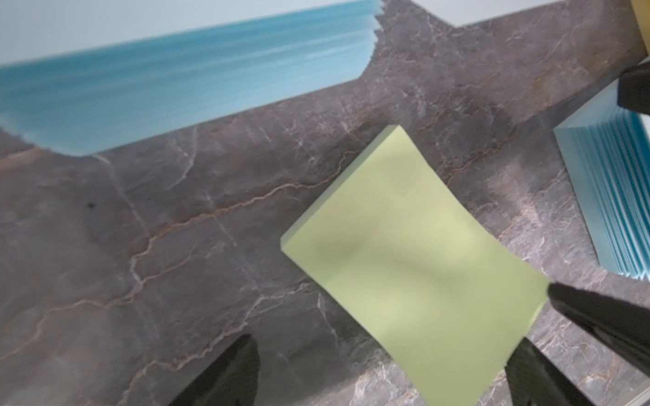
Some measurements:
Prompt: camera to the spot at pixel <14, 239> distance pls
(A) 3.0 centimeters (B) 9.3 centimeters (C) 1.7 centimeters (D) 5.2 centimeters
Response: B

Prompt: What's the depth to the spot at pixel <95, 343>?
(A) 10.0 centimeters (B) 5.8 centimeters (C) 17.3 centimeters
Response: A

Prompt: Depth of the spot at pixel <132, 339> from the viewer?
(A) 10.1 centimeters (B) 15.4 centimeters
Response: A

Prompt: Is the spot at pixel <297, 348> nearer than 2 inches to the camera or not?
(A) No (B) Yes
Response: A

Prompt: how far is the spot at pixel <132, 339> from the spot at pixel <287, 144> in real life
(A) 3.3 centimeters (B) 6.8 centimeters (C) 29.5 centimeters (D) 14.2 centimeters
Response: B

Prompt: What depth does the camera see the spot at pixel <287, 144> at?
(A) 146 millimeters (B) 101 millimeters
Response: B

